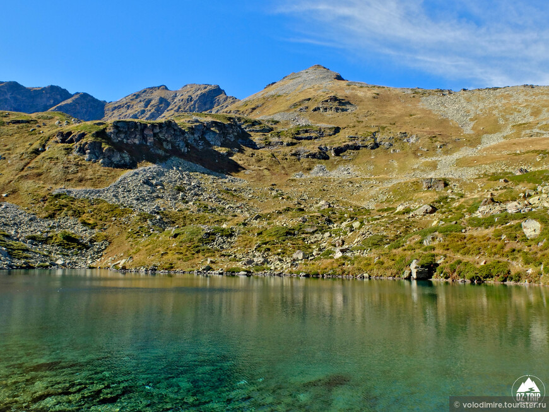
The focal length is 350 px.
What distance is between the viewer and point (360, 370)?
49.9 feet

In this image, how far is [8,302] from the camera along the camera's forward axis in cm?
3062

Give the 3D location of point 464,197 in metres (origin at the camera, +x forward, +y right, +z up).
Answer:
(72.31, 38.87, 1.68)

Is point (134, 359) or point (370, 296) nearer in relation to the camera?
point (134, 359)

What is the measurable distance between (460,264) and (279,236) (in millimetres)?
34997

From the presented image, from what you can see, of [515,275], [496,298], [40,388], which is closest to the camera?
[40,388]

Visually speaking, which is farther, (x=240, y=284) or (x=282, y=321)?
(x=240, y=284)

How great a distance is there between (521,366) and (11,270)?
77789mm

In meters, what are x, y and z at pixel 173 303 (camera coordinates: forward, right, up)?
(31.88, -9.09, -8.78)

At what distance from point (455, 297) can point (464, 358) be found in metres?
19.5

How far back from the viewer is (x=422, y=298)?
34.1 metres

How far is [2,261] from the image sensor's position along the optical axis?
68812 mm

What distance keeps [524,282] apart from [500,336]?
88.1 ft

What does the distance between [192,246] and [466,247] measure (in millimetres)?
51182

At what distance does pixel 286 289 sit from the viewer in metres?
42.2

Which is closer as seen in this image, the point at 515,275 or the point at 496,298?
the point at 496,298

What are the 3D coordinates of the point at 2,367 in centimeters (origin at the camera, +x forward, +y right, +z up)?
(1485, -1144, -680)

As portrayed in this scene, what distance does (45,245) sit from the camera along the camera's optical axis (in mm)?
78500

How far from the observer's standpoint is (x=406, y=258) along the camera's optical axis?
178 ft

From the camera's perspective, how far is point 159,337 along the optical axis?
2025 cm

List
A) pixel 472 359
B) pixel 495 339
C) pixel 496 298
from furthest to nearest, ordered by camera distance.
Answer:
pixel 496 298 → pixel 495 339 → pixel 472 359

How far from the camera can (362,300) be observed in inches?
1326

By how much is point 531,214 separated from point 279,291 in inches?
1431
